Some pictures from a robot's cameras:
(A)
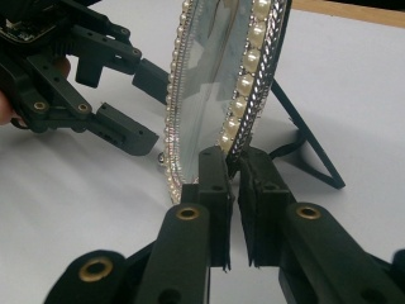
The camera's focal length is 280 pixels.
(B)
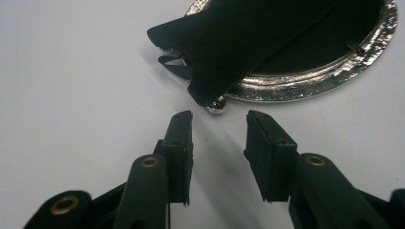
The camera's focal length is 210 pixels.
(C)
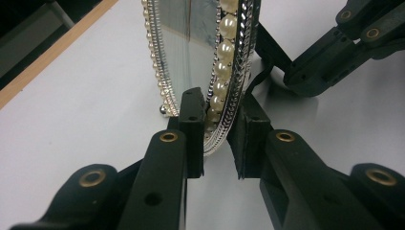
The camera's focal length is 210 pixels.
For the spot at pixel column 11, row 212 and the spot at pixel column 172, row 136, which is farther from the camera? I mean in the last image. The spot at pixel column 11, row 212.
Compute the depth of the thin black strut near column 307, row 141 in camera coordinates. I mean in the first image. 0.218m.
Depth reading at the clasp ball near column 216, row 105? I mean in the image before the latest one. 0.121m.
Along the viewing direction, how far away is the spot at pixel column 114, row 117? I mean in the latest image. 0.211m.
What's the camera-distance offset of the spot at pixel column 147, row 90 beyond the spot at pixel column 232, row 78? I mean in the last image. 0.138m.
